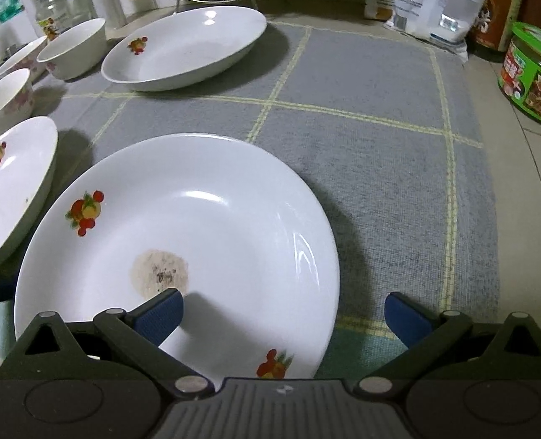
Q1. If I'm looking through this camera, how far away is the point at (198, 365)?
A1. roughly 5.3in

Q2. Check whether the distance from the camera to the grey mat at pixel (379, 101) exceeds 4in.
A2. yes

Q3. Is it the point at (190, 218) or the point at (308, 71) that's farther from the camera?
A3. the point at (308, 71)

